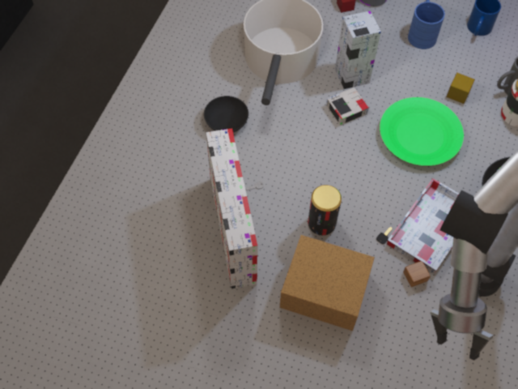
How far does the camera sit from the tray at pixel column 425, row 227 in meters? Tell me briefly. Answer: The depth is 1.66 meters.
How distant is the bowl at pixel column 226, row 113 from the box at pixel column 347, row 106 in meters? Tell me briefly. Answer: Approximately 0.30 meters.
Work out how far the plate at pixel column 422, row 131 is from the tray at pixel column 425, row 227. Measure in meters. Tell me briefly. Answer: That's roughly 0.27 meters.
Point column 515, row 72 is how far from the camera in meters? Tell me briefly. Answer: It's 1.79 meters away.
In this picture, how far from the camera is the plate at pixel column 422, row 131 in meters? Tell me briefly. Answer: About 1.79 meters from the camera.
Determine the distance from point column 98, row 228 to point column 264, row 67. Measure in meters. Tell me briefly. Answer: About 0.58 meters.
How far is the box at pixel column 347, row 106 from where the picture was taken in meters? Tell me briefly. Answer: Looks like 1.80 meters.
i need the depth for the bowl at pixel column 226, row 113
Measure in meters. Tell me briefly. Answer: 1.81 meters, roughly.
